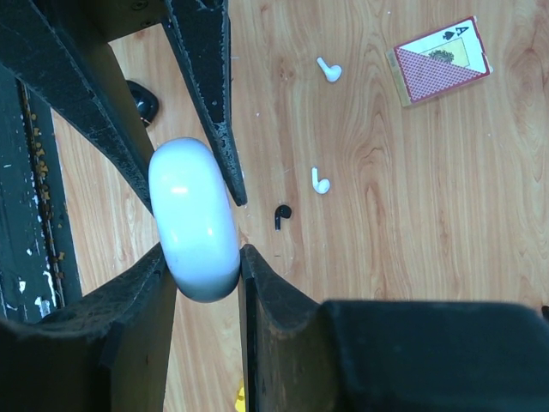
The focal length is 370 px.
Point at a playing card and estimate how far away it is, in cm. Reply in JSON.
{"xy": [438, 62], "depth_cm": 39.5}
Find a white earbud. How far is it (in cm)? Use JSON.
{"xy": [320, 184], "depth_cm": 42.3}
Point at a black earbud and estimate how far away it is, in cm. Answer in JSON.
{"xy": [282, 212], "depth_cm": 42.6}
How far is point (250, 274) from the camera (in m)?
0.10
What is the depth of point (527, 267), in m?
0.44
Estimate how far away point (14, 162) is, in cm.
43.1
